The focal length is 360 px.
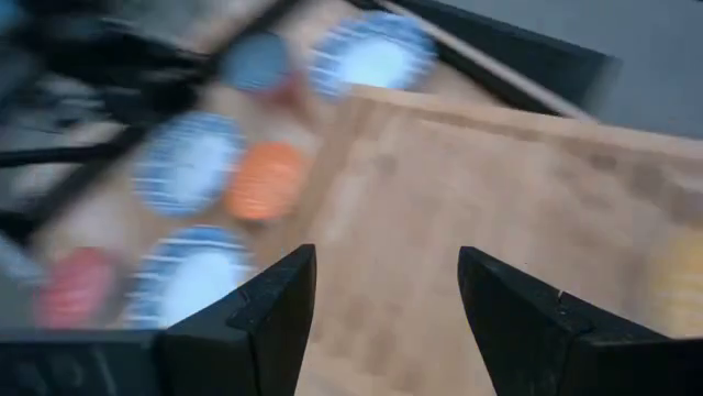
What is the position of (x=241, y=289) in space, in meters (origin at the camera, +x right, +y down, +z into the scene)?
(-0.024, 0.018, 0.074)

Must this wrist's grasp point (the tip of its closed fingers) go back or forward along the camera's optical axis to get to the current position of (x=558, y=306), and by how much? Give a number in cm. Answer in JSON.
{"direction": "back", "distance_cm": 4.2}

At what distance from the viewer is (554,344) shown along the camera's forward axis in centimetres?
6.2

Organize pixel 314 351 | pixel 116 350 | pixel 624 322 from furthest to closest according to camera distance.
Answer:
pixel 314 351
pixel 624 322
pixel 116 350

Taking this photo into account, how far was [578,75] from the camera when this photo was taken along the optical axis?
42.8 cm

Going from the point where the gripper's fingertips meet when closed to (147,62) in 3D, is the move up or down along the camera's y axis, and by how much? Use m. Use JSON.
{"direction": "up", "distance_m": 0.202}

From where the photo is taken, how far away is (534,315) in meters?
0.067

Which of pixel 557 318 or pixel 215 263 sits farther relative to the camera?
pixel 215 263

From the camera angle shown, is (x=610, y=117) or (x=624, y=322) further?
(x=610, y=117)

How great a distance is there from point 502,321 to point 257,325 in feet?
0.174

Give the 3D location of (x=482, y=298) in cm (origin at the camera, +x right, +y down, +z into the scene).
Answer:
(3.1, 2.4, 8.8)

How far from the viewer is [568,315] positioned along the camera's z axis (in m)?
0.064

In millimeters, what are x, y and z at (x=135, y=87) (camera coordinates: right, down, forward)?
(-278, -142, 445)

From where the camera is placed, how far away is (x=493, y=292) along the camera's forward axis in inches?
3.25

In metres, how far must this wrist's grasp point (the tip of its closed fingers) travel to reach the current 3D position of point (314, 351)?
0.323

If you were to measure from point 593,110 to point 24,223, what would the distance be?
883 millimetres

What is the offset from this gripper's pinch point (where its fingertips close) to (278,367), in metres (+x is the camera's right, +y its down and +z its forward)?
(-0.026, 0.015, -0.037)

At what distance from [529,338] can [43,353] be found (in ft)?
0.243

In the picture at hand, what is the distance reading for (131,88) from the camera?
0.443m

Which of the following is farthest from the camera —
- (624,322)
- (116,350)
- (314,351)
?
(314,351)

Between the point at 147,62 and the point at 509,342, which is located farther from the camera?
the point at 147,62

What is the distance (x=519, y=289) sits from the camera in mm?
74

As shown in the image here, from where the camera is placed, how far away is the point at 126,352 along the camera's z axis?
0.115 ft

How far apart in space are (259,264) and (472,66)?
38.7cm

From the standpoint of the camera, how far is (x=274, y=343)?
6.9cm
